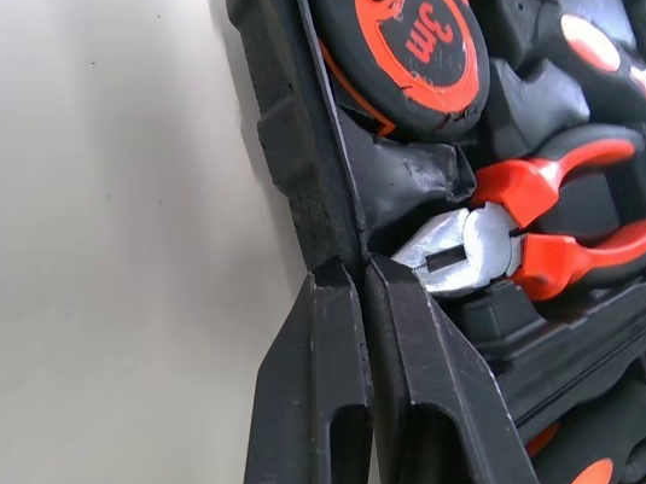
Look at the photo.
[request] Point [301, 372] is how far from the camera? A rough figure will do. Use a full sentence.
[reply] Point [301, 372] lies at roughly 6 cm from the camera.
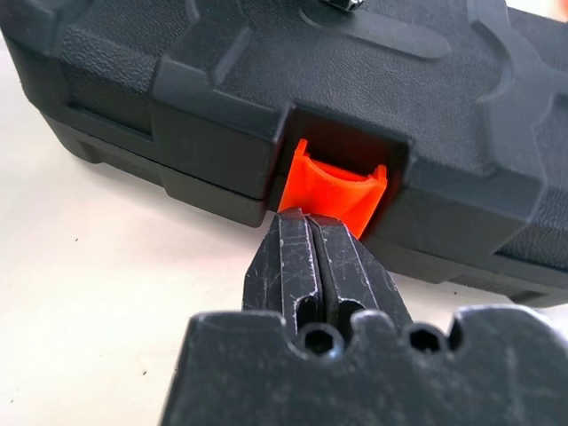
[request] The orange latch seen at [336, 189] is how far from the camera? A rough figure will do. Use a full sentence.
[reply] The orange latch seen at [336, 189] lies at roughly 10 cm from the camera.
